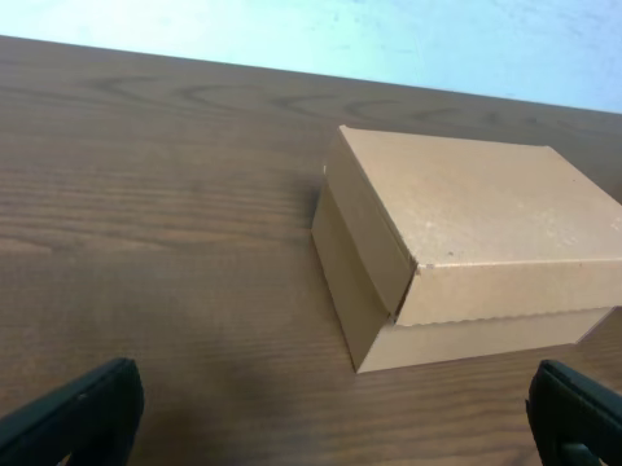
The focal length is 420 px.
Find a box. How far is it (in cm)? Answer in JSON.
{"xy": [486, 254], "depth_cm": 21.6}
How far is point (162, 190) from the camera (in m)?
0.35
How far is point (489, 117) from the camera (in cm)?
65.5
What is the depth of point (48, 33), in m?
0.50
